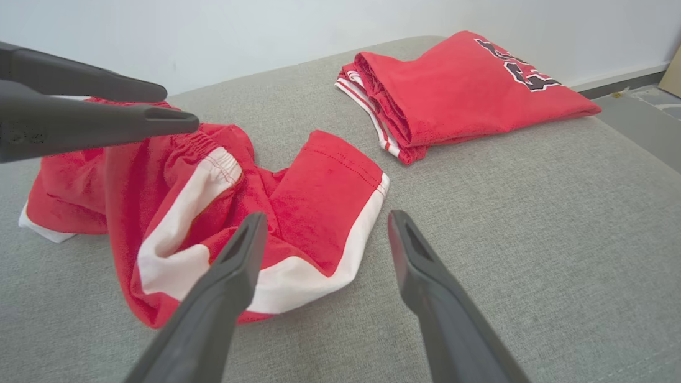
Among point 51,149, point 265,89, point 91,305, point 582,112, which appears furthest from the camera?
point 265,89

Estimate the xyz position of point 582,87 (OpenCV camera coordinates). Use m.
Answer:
(0.659, -0.282, 0.824)

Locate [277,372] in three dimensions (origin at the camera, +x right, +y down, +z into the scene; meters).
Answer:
(-0.035, 0.102, 0.163)

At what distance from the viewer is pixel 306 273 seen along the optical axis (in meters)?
0.168

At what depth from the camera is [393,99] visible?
0.258 m

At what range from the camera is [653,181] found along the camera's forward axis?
227 millimetres

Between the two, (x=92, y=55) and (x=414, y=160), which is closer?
(x=414, y=160)

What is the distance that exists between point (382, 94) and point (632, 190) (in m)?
0.212

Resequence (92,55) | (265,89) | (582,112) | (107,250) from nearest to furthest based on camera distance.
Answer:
(107,250)
(582,112)
(265,89)
(92,55)

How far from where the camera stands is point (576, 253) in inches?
7.58

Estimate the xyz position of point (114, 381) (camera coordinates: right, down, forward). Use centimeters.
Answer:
(-13.4, 11.2, 16.5)

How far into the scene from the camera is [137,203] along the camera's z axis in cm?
18.0

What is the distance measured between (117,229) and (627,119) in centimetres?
108.8

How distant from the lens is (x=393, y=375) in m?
0.157

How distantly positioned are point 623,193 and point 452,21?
56.5 cm

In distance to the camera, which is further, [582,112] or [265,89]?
[265,89]

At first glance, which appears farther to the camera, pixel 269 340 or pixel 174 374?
pixel 269 340

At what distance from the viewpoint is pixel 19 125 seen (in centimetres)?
9.2

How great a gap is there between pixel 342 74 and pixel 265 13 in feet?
0.993

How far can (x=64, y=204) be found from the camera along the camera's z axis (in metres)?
0.218

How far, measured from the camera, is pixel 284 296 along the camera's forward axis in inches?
6.30

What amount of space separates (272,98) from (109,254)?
237 millimetres

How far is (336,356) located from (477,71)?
282mm
